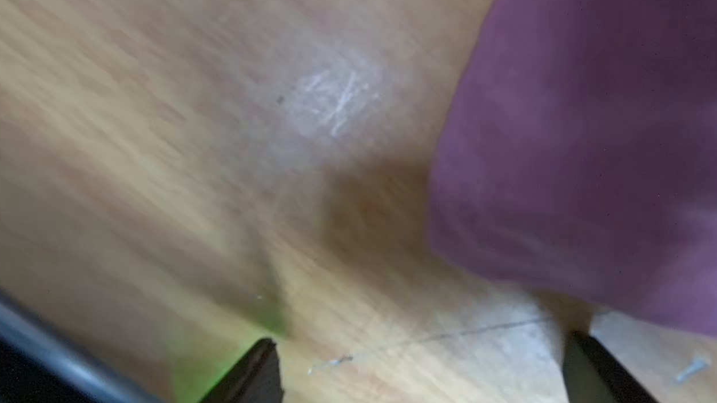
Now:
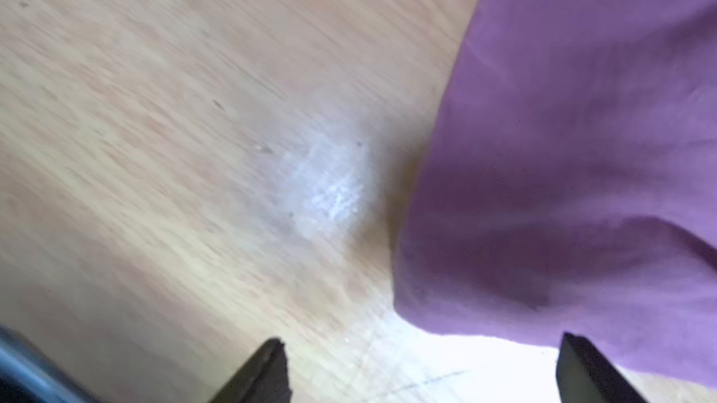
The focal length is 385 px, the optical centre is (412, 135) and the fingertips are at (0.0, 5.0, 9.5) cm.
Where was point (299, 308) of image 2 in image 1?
[295, 231]
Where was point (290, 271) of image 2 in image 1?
[281, 180]
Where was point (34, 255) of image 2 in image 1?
out of view
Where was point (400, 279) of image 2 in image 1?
[440, 198]
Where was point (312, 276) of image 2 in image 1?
[312, 189]
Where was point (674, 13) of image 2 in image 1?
out of view
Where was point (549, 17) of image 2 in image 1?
out of view
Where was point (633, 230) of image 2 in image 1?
out of view
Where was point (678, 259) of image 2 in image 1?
out of view
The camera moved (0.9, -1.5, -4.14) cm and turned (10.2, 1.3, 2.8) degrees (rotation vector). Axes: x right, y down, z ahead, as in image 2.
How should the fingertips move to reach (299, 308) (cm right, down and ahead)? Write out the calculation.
Same point in image 1: (295, 231)
Lens distortion: small
With the camera's turn undone = (295, 231) rotated by (-10.2, -1.3, -2.8) degrees = (284, 315)
Disparity in x = 284 - 299 = -15 px
Pixels from centre = 284 - 412 = -128 px
Depth = (focal length · move right - pixels from centre · move ahead) / disparity = (385 · 0.9 - (-128) · (-4.14)) / (-15) = (346.5 - 529.92) / (-15) = -183.42 / (-15) = 12.2 cm
Right of the camera ≈ -3.6 cm
Down from the camera ≈ 5.2 cm
Offset = (right, down, depth) - fingertips = (-3.6, 5.2, 12.2) - (0.0, 5.0, 9.5) = (-3.6, 0.2, 2.7) cm
Between the fingers? no
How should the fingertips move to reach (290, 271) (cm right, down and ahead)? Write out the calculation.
Same point in image 1: (281, 180)
Lens distortion: small
With the camera's turn undone = (281, 180) rotated by (-10.2, -1.3, -2.8) degrees = (270, 259)
Disparity in x = 270 - 290 = -20 px
Pixels from centre = 270 - 412 = -142 px
Depth = (focal length · move right - pixels from centre · move ahead) / disparity = (385 · 0.9 - (-142) · (-4.14)) / (-20) = (346.5 - 587.88) / (-20) = -241.38 / (-20) = 12.1 cm
Right of the camera ≈ -3.9 cm
Down from the camera ≈ 4.0 cm
Offset = (right, down, depth) - fingertips = (-3.9, 4.0, 12.1) - (0.0, 5.0, 9.5) = (-3.9, -1.0, 2.6) cm
Between the fingers? no
